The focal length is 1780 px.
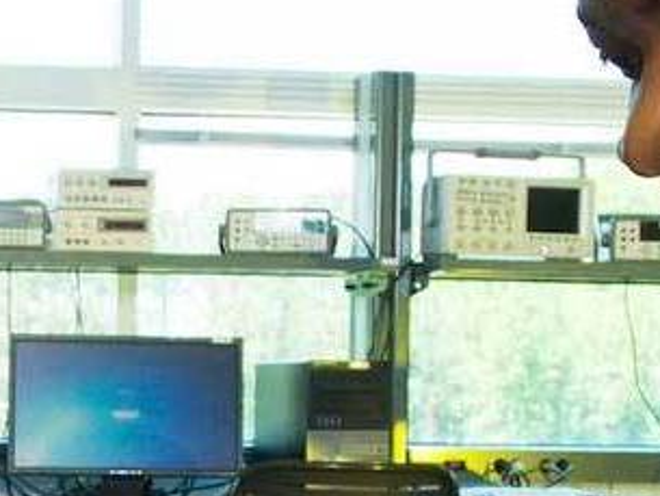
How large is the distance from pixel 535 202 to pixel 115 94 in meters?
1.23

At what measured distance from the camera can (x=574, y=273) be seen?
187 inches

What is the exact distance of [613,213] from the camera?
15.5 ft

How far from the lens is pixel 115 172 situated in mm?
4397

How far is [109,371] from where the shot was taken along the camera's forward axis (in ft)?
14.8

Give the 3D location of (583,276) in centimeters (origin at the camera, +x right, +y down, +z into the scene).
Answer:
(69, 8, 482)

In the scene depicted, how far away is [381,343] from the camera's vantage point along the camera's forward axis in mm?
4734

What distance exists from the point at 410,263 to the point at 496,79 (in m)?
0.75

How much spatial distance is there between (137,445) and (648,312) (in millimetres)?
1525

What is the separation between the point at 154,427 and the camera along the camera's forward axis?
14.8ft

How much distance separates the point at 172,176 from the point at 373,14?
2.35 ft

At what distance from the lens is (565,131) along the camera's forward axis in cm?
506

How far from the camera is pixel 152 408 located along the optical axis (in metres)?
4.51

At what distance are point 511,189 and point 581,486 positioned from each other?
98cm

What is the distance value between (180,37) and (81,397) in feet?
3.54

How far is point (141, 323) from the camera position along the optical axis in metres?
4.90

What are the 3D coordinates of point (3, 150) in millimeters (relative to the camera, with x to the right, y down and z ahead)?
(-893, -267, 4905)

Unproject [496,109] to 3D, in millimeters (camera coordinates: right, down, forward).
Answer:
(470, -390, 5007)
